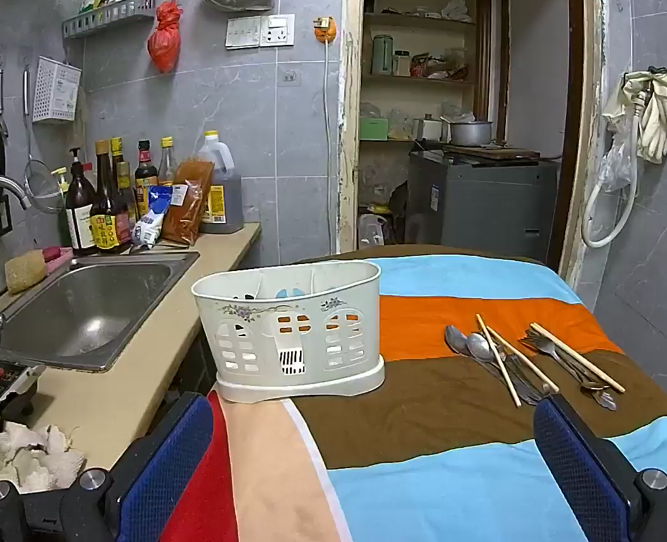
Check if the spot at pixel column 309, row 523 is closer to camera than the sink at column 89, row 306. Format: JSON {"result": true}
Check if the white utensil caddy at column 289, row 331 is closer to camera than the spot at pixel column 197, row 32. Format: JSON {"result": true}
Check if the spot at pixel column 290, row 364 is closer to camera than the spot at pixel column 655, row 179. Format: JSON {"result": true}
